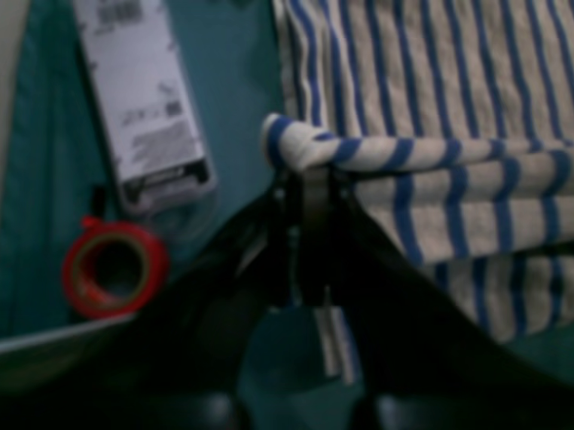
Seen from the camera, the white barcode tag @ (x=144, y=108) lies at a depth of eighteen centimetres.
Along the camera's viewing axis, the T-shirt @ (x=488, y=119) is nineteen centimetres out.
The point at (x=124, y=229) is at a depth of seventeen centimetres.
